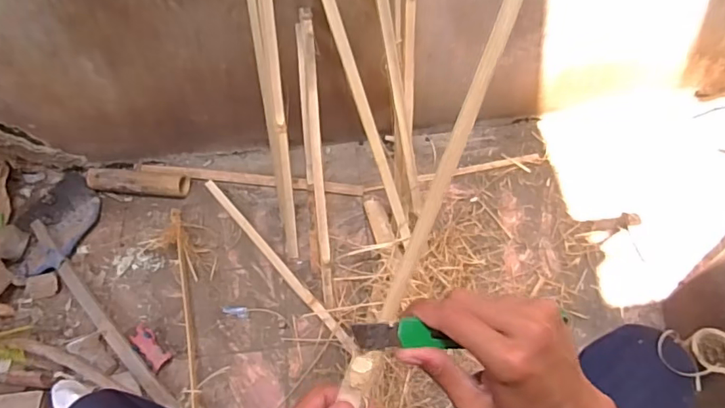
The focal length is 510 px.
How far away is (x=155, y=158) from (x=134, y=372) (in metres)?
0.56

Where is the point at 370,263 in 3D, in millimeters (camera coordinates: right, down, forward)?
(18, 132, 1123)

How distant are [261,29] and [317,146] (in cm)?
25.3

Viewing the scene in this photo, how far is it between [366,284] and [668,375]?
60.3cm

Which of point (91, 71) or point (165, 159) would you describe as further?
point (165, 159)

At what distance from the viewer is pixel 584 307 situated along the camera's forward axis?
107.7cm

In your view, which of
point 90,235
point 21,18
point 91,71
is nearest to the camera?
point 21,18

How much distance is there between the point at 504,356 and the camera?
314 millimetres

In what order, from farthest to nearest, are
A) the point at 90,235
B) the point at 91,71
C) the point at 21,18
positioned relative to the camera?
the point at 90,235 > the point at 91,71 > the point at 21,18

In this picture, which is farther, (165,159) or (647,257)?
(165,159)

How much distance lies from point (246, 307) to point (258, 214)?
24.6cm

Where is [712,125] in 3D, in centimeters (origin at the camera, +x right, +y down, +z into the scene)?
(86.2, -19.4, 126.1)

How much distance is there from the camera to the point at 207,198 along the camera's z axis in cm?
128.2

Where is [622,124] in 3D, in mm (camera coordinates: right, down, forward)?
(664, -203, 1308)

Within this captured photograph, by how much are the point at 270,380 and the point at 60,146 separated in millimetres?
773

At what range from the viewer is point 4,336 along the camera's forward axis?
1.06 meters

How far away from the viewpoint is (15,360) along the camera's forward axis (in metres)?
1.02

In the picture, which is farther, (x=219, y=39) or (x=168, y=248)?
(x=168, y=248)

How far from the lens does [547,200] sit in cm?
124.2

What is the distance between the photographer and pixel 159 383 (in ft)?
3.28

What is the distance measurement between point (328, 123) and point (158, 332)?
665 mm

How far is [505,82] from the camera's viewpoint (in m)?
1.25

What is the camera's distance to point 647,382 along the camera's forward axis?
646 mm
